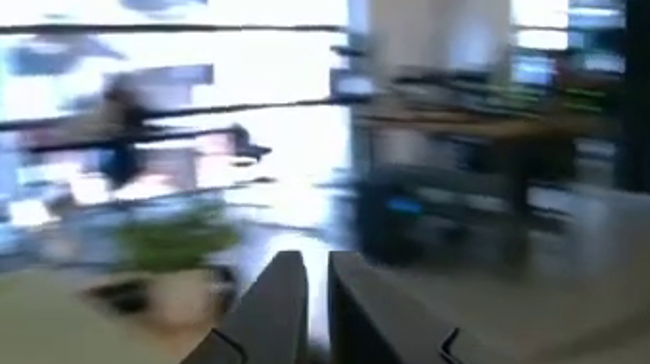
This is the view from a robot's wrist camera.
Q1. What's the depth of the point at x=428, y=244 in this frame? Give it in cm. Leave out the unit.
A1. 397.8

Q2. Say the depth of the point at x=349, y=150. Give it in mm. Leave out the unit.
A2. 4478

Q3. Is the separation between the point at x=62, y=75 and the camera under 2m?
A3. nope

